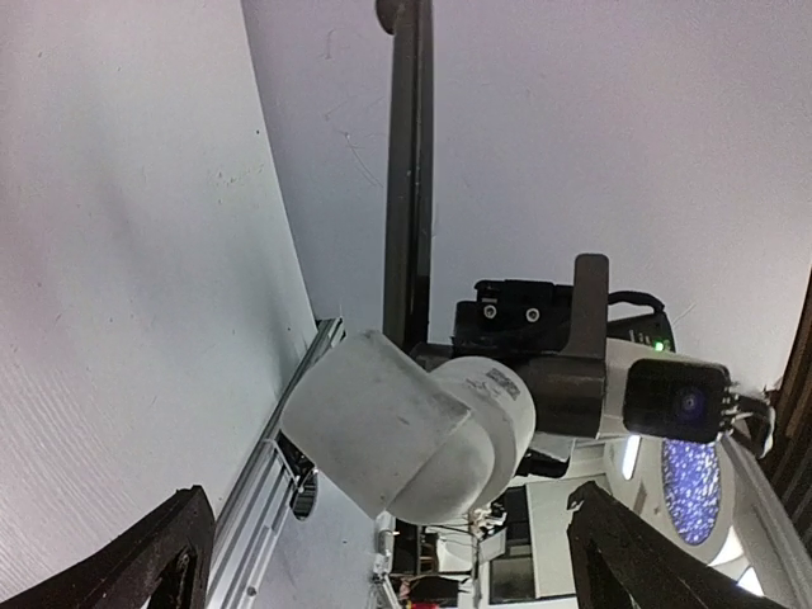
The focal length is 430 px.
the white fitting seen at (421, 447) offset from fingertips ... 0.2 in right, 0.5 in up, 0.5 in forward
